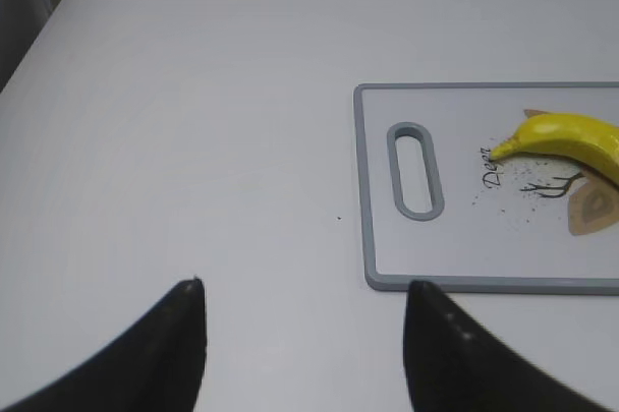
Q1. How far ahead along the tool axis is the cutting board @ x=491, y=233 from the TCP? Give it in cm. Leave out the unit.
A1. 25.2

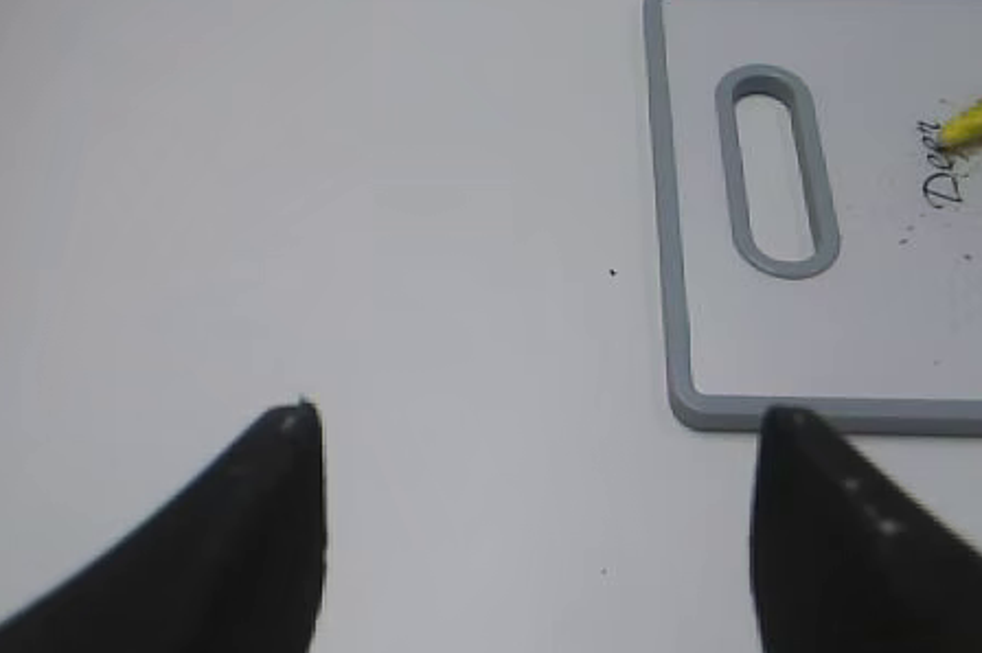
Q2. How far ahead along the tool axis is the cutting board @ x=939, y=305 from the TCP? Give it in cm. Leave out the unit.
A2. 25.1

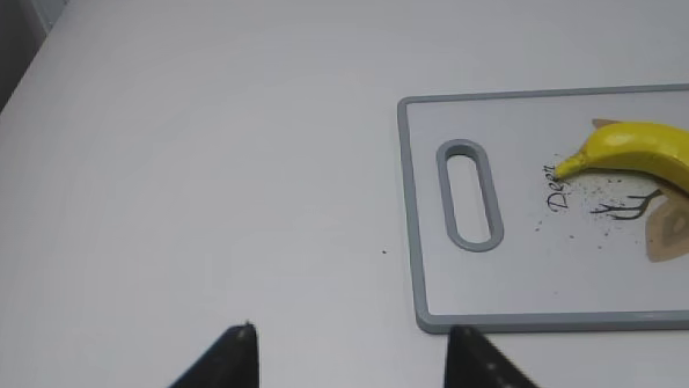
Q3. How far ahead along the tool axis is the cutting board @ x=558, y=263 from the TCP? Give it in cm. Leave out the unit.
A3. 25.2

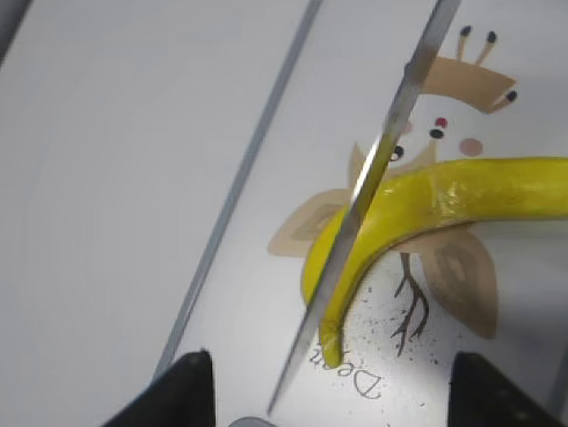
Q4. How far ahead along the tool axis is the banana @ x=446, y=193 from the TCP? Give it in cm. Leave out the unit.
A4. 18.8

